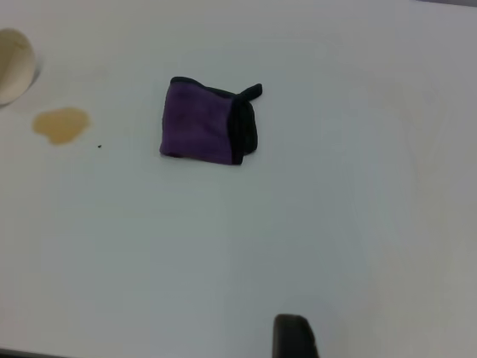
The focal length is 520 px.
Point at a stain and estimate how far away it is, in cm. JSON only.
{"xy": [65, 124], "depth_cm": 61.6}
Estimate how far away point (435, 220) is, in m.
0.555
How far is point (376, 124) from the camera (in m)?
0.626
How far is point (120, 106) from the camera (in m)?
0.633
